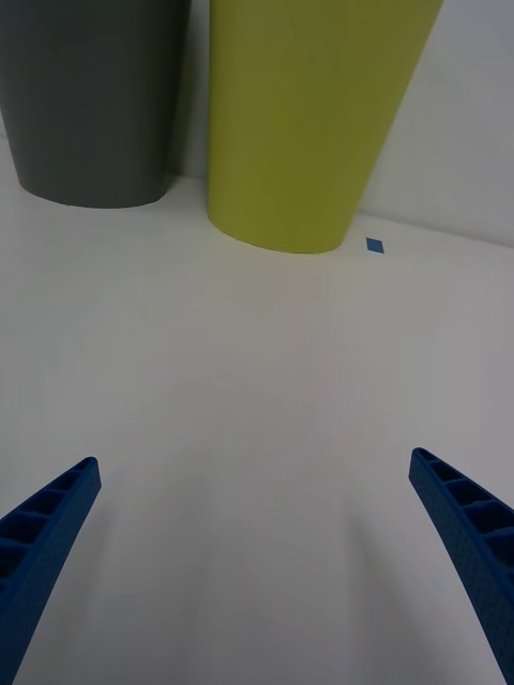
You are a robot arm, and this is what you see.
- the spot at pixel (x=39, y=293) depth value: 0.29 m
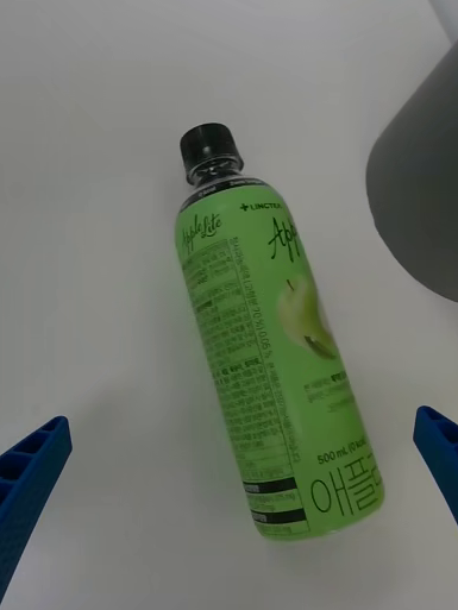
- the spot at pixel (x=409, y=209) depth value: 0.28 m
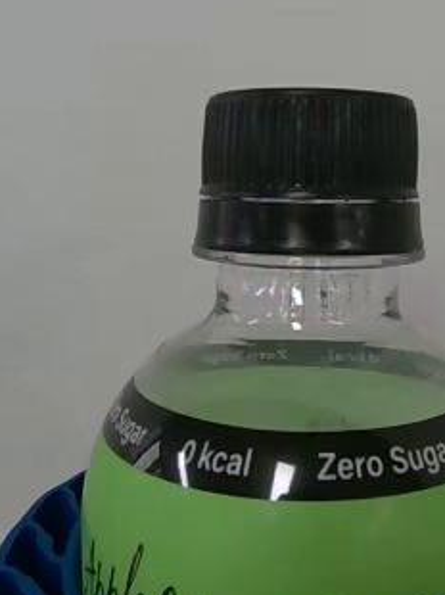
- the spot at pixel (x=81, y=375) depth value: 0.28 m
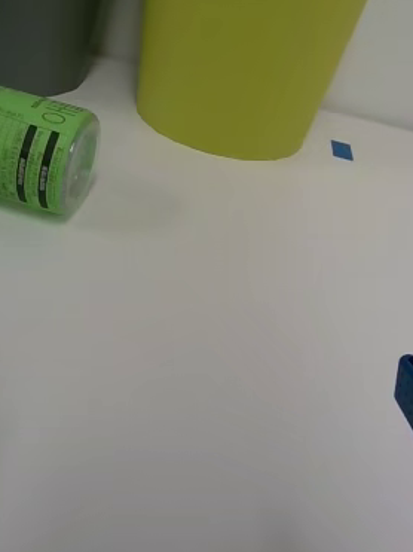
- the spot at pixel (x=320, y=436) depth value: 0.26 m
